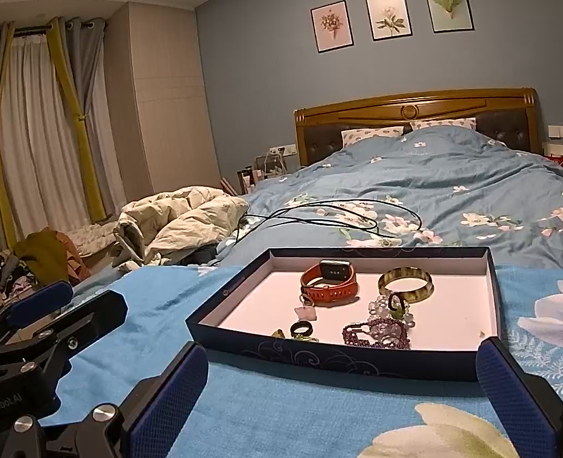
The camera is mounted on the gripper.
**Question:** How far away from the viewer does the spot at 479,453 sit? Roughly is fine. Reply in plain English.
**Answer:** The range from the camera to the spot at 479,453 is 14 cm.

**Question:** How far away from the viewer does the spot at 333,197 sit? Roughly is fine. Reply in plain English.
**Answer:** The range from the camera to the spot at 333,197 is 103 cm.

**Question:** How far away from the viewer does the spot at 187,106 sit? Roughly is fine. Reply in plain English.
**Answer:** The range from the camera to the spot at 187,106 is 282 cm.

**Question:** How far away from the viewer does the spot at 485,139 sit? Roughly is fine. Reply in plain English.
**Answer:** The range from the camera to the spot at 485,139 is 169 cm.

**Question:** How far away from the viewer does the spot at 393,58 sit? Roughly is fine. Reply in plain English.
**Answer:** The range from the camera to the spot at 393,58 is 209 cm.

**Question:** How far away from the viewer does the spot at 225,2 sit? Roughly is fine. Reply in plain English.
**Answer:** The range from the camera to the spot at 225,2 is 258 cm.

